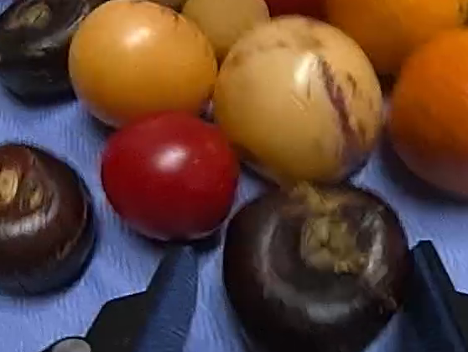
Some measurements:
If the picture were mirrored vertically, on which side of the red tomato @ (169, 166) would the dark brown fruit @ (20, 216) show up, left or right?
left

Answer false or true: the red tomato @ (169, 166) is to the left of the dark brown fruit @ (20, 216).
false

